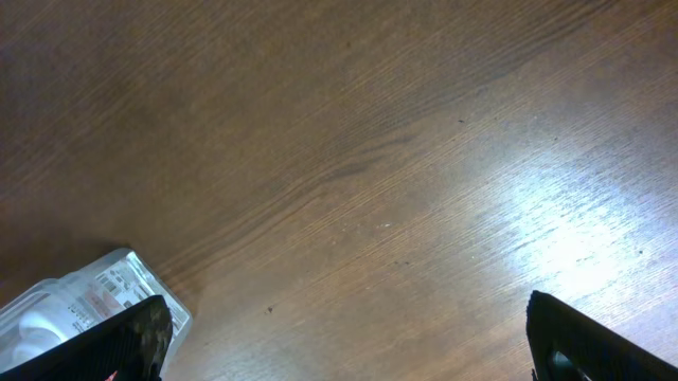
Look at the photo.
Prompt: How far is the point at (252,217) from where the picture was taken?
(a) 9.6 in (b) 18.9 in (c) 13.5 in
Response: (c)

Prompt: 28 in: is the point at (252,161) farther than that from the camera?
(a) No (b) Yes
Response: (a)

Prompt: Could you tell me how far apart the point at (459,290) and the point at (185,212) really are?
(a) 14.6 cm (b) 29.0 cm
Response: (b)

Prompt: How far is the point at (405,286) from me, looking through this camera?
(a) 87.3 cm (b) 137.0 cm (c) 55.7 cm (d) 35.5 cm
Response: (d)

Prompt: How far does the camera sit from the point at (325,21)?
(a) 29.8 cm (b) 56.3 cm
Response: (a)

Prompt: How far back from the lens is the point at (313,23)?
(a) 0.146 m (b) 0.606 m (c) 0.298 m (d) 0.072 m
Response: (c)

